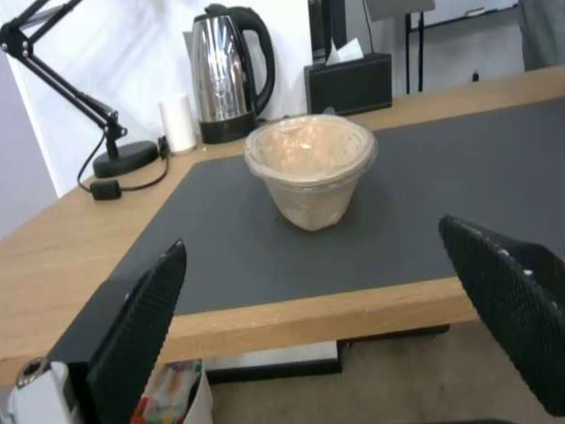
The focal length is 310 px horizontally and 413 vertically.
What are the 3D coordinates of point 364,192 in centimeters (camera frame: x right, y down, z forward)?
(10.7, -1.9, 39.4)

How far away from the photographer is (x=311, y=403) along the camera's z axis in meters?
1.132

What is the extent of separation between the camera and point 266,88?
0.786 meters

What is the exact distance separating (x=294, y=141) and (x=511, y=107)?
0.447m

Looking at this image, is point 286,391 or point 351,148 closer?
point 351,148

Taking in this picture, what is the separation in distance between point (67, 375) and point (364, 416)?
1178 mm

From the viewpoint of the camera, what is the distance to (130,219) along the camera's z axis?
1.491 ft

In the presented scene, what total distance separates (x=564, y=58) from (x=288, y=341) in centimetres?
120.5

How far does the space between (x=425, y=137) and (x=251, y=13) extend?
18.04 inches

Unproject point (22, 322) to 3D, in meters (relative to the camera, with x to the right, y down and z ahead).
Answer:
(-0.247, 0.078, 0.291)

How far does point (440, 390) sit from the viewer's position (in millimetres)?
1102

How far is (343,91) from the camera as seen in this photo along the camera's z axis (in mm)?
732

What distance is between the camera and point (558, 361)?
71 millimetres

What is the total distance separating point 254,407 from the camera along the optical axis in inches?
45.27

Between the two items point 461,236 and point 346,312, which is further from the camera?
point 346,312

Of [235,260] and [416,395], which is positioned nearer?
[235,260]

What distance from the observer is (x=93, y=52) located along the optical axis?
832mm

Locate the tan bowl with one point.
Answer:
(311, 169)
